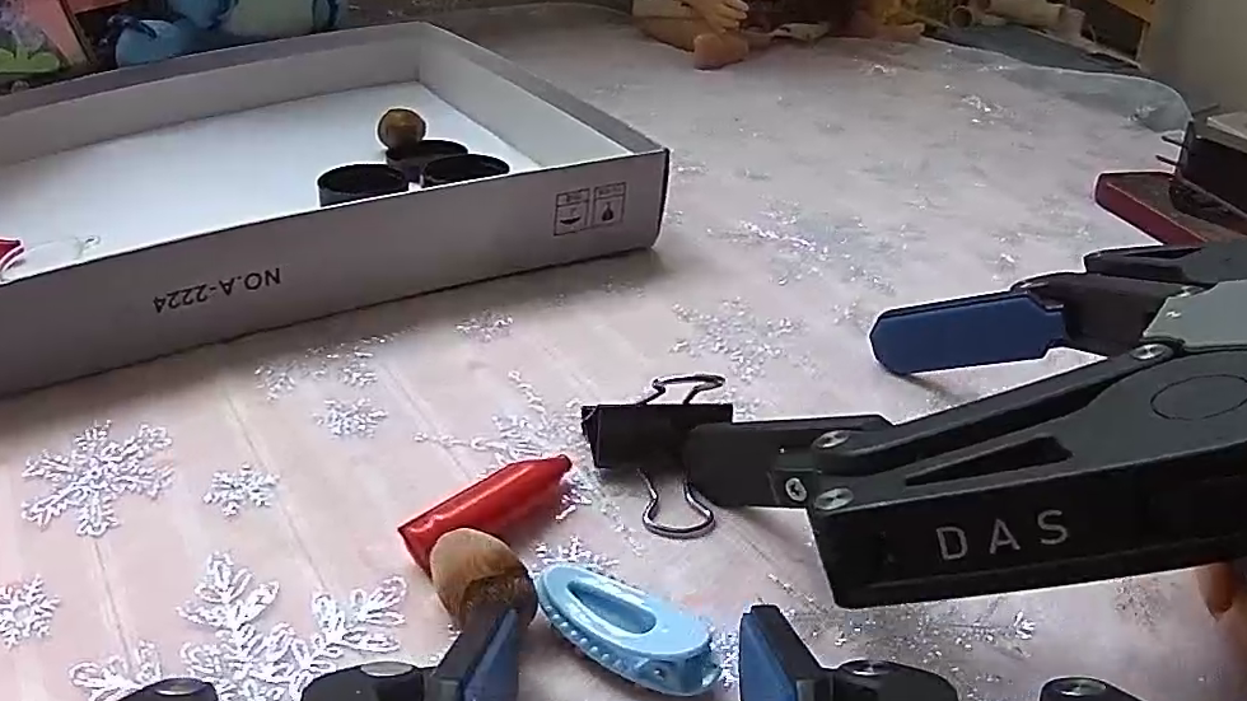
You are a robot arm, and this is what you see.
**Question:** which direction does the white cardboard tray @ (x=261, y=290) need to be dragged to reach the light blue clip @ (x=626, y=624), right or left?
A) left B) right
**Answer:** B)

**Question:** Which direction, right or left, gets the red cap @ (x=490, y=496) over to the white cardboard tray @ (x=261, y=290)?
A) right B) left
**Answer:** B)

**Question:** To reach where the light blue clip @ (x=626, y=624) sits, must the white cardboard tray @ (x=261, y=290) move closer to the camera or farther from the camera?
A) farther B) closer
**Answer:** B)

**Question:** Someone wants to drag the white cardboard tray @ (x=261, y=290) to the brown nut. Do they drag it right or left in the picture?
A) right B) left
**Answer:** A)

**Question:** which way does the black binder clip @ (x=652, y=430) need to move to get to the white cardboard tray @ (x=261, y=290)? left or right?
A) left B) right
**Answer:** A)

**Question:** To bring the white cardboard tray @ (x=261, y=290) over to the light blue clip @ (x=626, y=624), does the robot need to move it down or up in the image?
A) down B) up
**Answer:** A)

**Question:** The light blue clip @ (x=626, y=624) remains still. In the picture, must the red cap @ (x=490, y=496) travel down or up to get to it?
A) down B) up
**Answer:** A)

